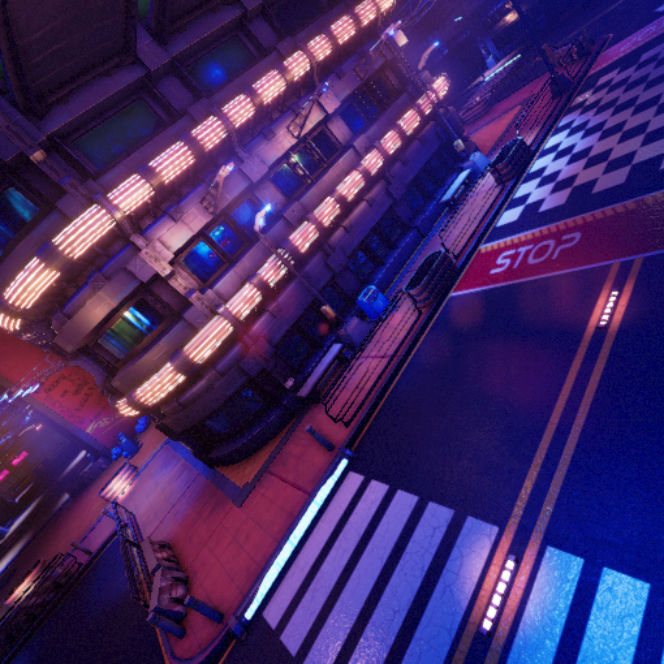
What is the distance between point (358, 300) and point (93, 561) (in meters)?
18.0

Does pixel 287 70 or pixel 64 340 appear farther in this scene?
pixel 287 70

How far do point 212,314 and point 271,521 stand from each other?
6.79 m

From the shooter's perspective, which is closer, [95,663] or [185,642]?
[185,642]

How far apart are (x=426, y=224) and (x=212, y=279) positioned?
10.5 metres

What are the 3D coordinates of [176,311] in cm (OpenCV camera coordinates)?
(-526, -70, 1449)

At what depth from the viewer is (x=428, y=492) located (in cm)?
886

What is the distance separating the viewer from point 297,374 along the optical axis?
16304 millimetres

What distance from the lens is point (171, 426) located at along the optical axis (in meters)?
16.4

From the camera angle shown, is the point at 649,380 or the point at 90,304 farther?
the point at 90,304

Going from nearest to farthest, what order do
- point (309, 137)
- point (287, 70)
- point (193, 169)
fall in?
point (193, 169), point (287, 70), point (309, 137)

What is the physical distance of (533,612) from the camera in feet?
19.4

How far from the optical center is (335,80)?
17946 mm

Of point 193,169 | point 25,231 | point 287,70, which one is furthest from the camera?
point 287,70

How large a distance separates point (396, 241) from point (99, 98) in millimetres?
12521

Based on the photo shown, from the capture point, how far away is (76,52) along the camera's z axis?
39.7ft

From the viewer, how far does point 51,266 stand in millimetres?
12193

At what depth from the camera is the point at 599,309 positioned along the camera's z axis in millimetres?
9002

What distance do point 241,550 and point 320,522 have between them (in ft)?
9.67

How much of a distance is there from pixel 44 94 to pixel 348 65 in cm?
1191

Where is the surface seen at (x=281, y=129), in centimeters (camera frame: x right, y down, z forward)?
(-195, -803, 1646)

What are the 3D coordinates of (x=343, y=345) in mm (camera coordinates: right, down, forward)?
(450, 499, 15660)

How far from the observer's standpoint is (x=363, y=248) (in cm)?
1864
